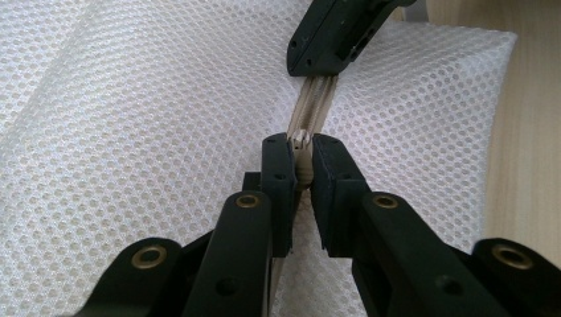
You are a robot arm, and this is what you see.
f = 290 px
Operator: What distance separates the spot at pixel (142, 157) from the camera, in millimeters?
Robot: 117
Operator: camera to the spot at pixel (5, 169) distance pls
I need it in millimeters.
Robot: 112
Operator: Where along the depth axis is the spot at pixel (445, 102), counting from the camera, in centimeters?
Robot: 13.3
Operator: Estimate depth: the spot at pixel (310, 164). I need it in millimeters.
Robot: 99
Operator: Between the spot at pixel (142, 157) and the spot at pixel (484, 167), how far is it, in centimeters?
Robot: 14.9
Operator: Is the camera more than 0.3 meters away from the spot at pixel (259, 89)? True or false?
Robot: False.
